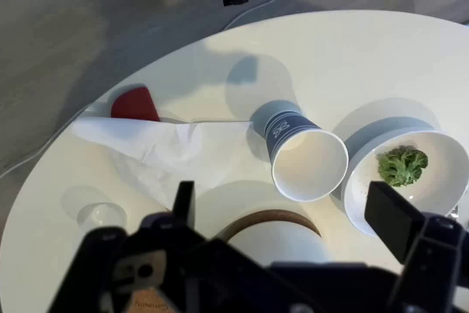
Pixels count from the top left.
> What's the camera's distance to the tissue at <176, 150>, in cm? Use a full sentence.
In camera coordinates, the tissue at <176, 150> has a depth of 45.5 centimetres.
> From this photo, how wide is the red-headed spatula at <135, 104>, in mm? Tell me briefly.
For the red-headed spatula at <135, 104>, the width is 50 millimetres.
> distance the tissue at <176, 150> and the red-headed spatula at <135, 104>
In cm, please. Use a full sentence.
A straight line from the tissue at <176, 150> to the red-headed spatula at <135, 104> would be 8.7 centimetres long.
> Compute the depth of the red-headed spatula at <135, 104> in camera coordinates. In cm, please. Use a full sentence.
The red-headed spatula at <135, 104> is at a depth of 40.8 centimetres.
